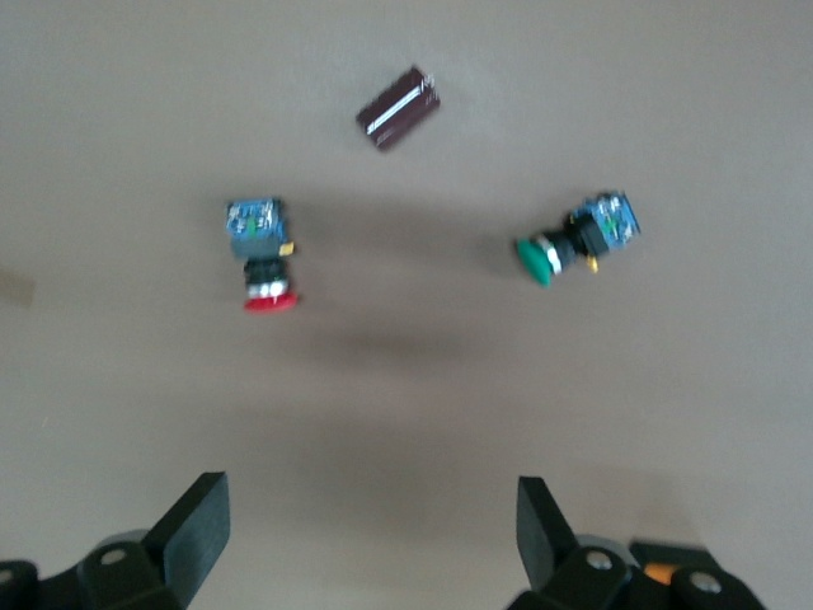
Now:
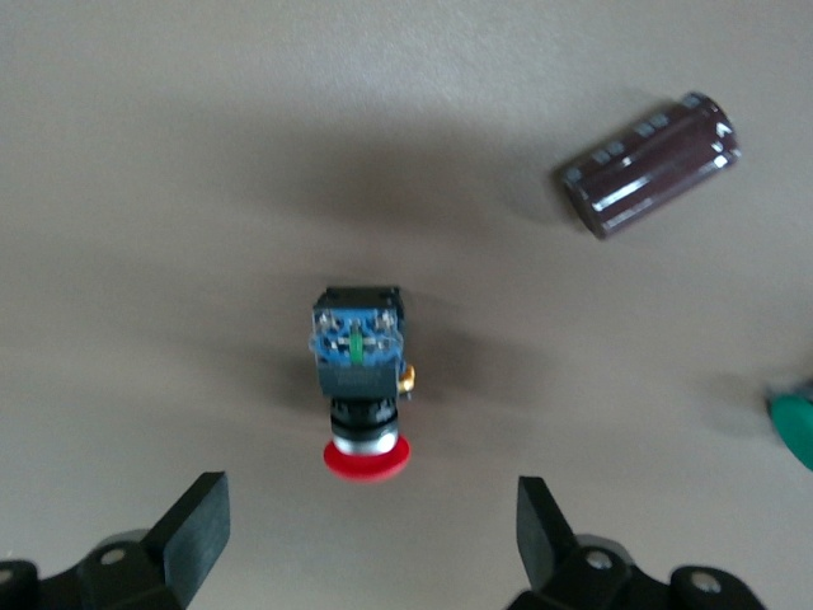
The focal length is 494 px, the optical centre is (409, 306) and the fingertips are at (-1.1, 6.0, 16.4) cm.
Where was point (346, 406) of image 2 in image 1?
[250, 267]
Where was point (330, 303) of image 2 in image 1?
[235, 202]
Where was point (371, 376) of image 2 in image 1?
[262, 243]
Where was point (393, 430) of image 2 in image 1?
[280, 279]
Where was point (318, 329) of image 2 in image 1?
[228, 218]
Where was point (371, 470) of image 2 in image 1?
[270, 306]
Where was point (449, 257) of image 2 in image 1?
[306, 176]
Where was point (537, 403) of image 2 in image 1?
[373, 261]
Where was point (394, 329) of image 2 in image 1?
[273, 212]
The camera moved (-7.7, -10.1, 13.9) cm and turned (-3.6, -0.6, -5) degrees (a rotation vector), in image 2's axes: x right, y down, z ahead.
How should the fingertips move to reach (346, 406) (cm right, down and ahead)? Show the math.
Match in image 1: (250, 267)
Lens distortion: small
Without the rotation = (250, 267) rotated by (3.6, 0.6, 5) degrees = (260, 222)
Disparity in y = 222 - 406 = -184 px
Pixels from centre = 222 - 306 = -84 px
Depth = (focal length × move down - pixels from centre × move ahead) / disparity = (494 × (-10.1) - (-84) × 13.9) / (-184) = (-4989.4 - (-1167.6)) / (-184) = -3821.8 / (-184) = 20.8 cm
Right of the camera = (x - centre x) × depth / focal length = (346 - 409) × 20.8 / 494 = -2.7 cm
Down from the camera = (y - centre y) × depth / focal length = (406 - 306) × 20.8 / 494 = 4.2 cm
Offset = (right, down, depth) - fingertips = (-2.7, 4.2, 20.8) - (-1.1, 6.0, 16.4) = (-1.6, -1.8, 4.4) cm
Is that point where the fingertips would close? no
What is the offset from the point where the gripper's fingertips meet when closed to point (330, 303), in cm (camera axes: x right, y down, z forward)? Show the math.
Match in image 1: (235, 202)
Lens distortion: small
Without the rotation = (235, 202) rotated by (3.6, 0.6, 5) degrees = (249, 155)
Disparity in y = 155 - 303 = -148 px
Pixels from centre = 155 - 306 = -151 px
Depth = (focal length × move down - pixels from centre × move ahead) / disparity = (494 × (-10.1) - (-151) × 13.9) / (-148) = (-4989.4 - (-2098.9)) / (-148) = -2890.5 / (-148) = 19.5 cm
Right of the camera = (x - centre x) × depth / focal length = (330 - 409) × 19.5 / 494 = -3.1 cm
Down from the camera = (y - centre y) × depth / focal length = (303 - 306) × 19.5 / 494 = -0.1 cm
Offset = (right, down, depth) - fingertips = (-3.1, -0.1, 19.5) - (-1.1, 6.0, 16.4) = (-2.0, -6.1, 3.1) cm
Is that point where the fingertips would close? no
